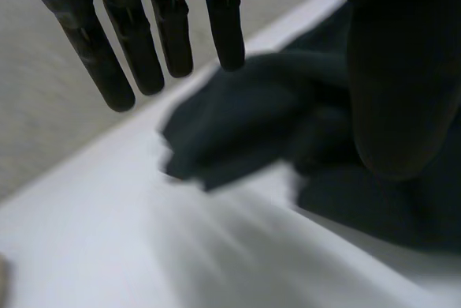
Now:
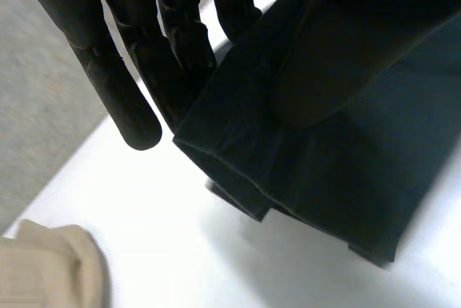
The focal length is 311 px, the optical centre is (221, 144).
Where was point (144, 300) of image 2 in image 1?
out of view
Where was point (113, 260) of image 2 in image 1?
[15, 306]
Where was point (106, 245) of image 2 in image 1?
[19, 285]
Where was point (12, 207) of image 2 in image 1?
out of view
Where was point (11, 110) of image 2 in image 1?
out of view
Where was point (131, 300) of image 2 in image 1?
out of view
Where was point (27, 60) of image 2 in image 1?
[29, 74]
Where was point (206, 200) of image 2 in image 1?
[134, 261]
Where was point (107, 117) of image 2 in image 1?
[92, 146]
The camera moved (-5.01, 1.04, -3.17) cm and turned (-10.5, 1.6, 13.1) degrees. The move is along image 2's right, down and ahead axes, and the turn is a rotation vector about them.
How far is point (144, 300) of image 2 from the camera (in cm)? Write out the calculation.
In image 1: out of view, so can't triangulate
Estimated depth ~ 28.5 cm
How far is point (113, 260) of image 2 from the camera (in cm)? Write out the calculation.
In image 1: (15, 306)
Lens distortion: small
With the camera's turn undone = (15, 306) rotated by (10.5, -1.6, -13.1) degrees = (54, 281)
Parallax in x = 54 - 113 = -59 px
Pixels from centre = 54 - 221 = -167 px
Depth = (focal length * move right - pixels from centre * move ahead) / parallax = (311 * (-5.01) - (-167) * (-3.17)) / (-59) = (-1558.11 - 529.39) / (-59) = -2087.5 / (-59) = 35.4 cm
